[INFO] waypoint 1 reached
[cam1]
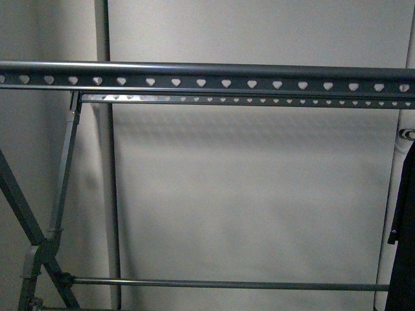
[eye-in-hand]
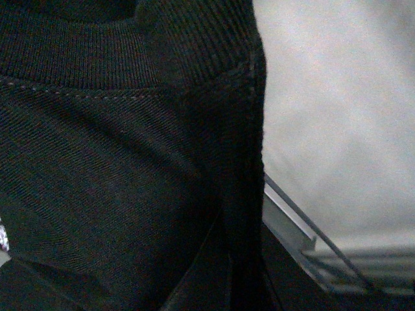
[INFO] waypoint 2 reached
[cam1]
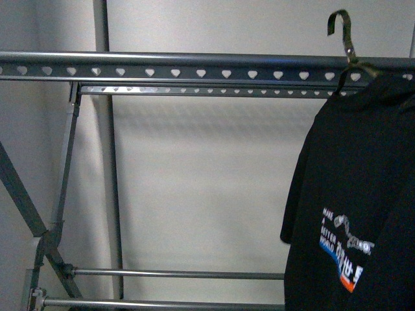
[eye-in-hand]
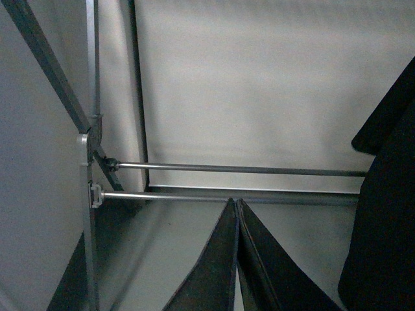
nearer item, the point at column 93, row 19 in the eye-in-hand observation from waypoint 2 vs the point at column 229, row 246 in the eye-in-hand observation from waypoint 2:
the point at column 229, row 246 in the eye-in-hand observation from waypoint 2
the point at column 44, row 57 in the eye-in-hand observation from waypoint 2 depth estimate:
546 mm
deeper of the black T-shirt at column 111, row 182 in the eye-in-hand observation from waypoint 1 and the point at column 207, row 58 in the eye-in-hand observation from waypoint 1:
the black T-shirt at column 111, row 182 in the eye-in-hand observation from waypoint 1
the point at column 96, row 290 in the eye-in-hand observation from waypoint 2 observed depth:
920 mm
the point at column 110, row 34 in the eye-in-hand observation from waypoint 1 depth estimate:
88 mm
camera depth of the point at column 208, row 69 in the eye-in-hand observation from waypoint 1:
62 mm
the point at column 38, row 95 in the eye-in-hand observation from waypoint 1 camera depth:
82 mm
